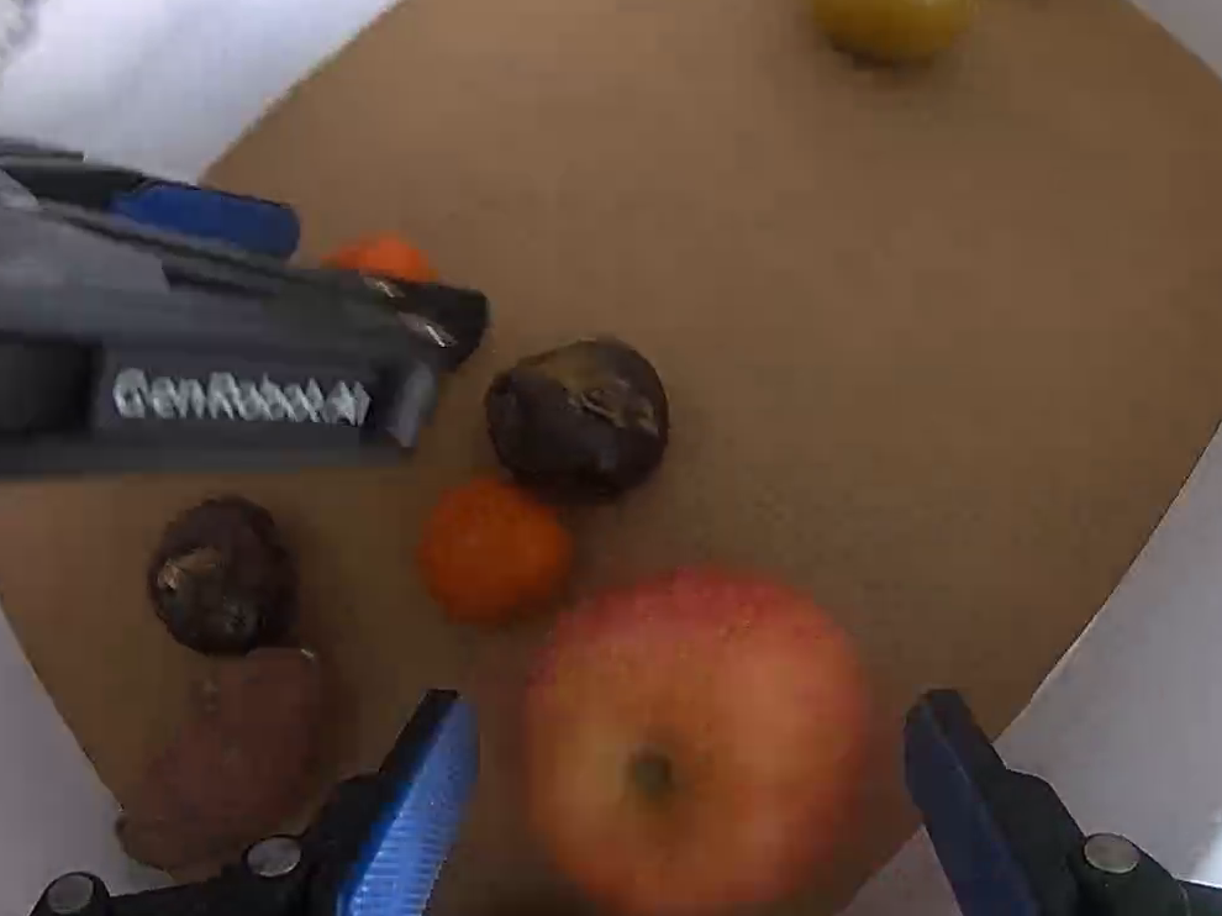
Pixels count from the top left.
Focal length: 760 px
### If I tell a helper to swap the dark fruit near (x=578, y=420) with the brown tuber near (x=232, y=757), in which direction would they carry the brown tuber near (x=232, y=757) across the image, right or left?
right

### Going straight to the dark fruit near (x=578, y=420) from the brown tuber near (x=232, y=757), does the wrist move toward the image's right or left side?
right

